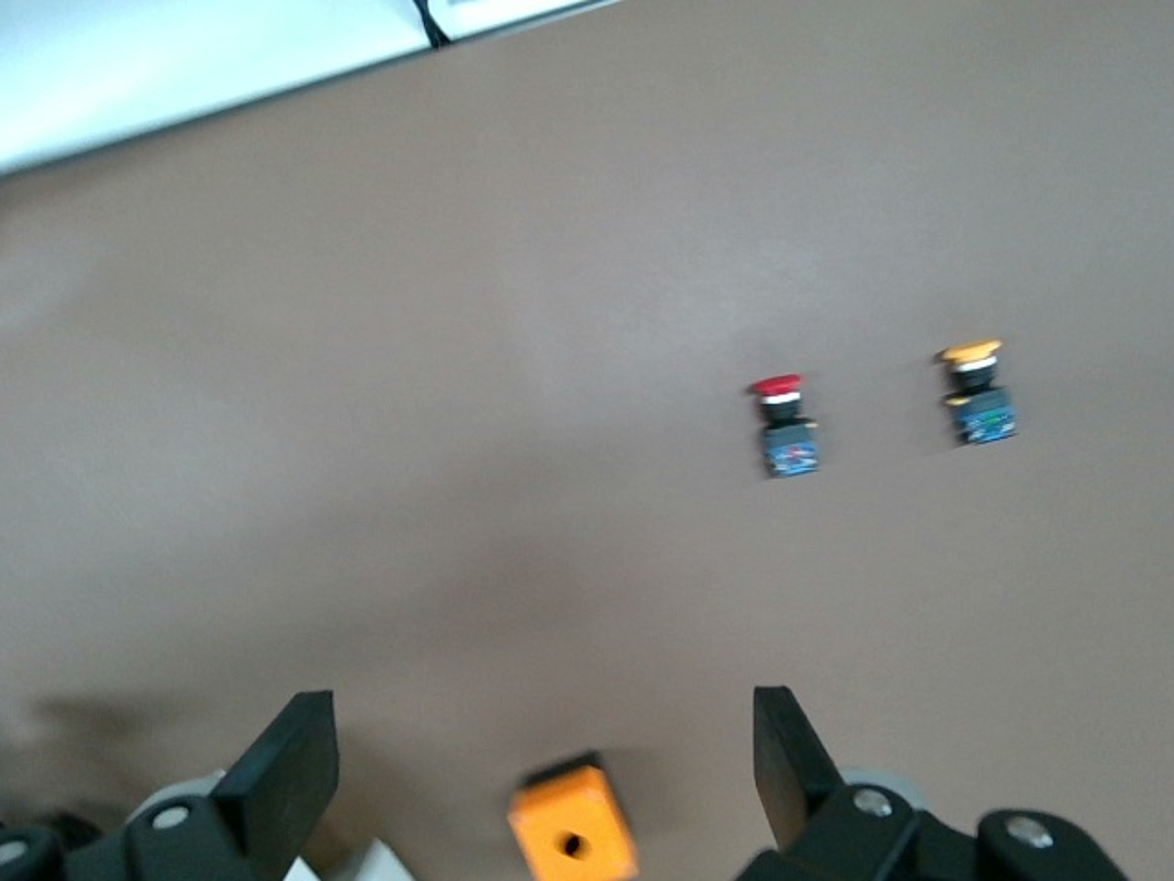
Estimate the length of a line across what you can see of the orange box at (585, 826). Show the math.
Real size ≈ 8.3 cm
Opposite edges: (523, 851), (620, 812)
Size in the image = √((620 - 523)² + (851 - 812)²) = 105 px
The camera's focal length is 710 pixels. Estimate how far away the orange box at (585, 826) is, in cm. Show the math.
Depth = focal length × real size / size in the image = 710 × 8.3 / 105 = 56.1 cm
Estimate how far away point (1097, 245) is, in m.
0.561
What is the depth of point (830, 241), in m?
0.567
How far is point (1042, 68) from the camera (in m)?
0.549
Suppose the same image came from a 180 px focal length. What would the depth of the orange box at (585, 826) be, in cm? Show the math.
Depth = focal length × real size / size in the image = 180 × 8.3 / 105 = 14.2 cm
